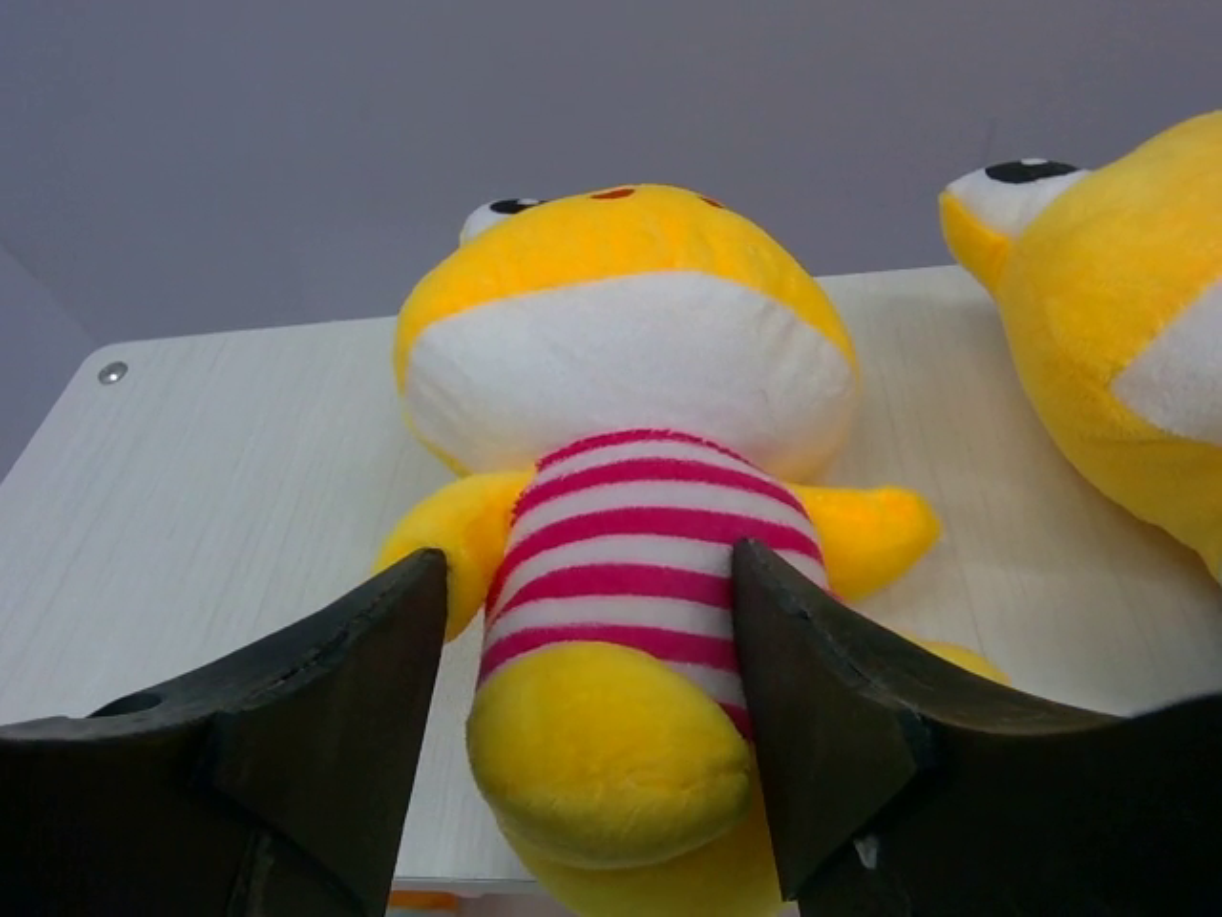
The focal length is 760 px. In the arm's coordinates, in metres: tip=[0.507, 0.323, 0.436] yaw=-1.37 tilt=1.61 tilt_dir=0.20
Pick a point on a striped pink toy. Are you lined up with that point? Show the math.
Striped pink toy: pixel (631, 520)
Spot straight below the gripper: (587, 561)
Gap right in the image ≈ 0.011 m
Gap up in the image ≈ -0.002 m
Image right, in the arm's axes = (cos(yaw), sin(yaw)) = (cos(-1.37), sin(-1.37)) = (0.199, -0.980)
Image up, in the arm's axes = (-sin(yaw), cos(yaw)) = (0.980, 0.199)
Move = gap right · image right + gap up · image up = 0.011 · (0.199, -0.980) + (-0.002) · (0.980, 0.199) = (0.000, -0.011) m
Target = tip + move = (0.507, 0.323) + (0.000, -0.011) = (0.507, 0.312) m
Distance to move = √(0.000² + (-0.011)²) = 0.011 m
Lined up (within 0.02 m)? 0.011 < 0.02, so yes
